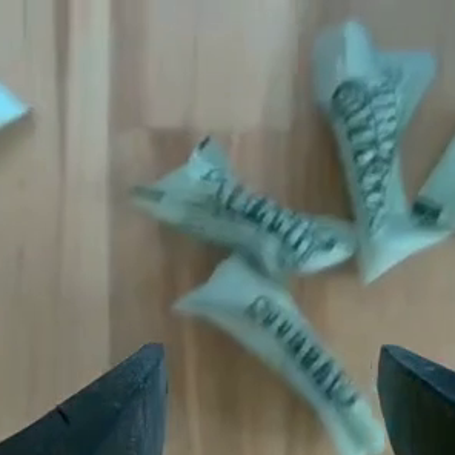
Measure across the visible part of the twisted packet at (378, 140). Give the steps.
Actual size ~ 5.6 cm
Opposite edges: (371, 40), (389, 268)
Size in pixels = sqrt((389 - 371)**2 + (268 - 40)**2) = 229 px
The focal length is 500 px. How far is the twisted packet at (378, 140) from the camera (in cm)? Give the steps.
Depth = focal length * actual size / size in pixels = 500 * 5.6 / 229 = 12.2 cm
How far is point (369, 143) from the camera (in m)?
0.117
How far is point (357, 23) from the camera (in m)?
0.121
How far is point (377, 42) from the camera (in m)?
0.121
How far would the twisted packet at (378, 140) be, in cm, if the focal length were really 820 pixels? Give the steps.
Depth = focal length * actual size / size in pixels = 820 * 5.6 / 229 = 20.1 cm
